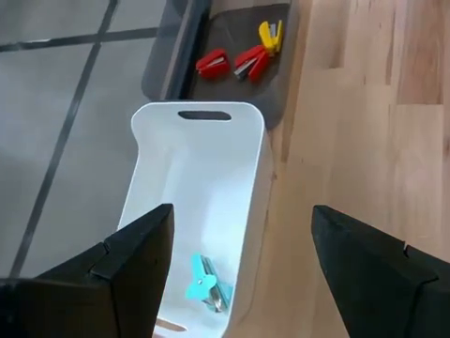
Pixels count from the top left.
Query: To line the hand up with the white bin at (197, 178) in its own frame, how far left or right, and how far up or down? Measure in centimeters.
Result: You'd move 3.4 centimeters left and 7.0 centimeters down.
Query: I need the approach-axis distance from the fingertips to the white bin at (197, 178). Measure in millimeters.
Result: About 224 millimeters along the axis.
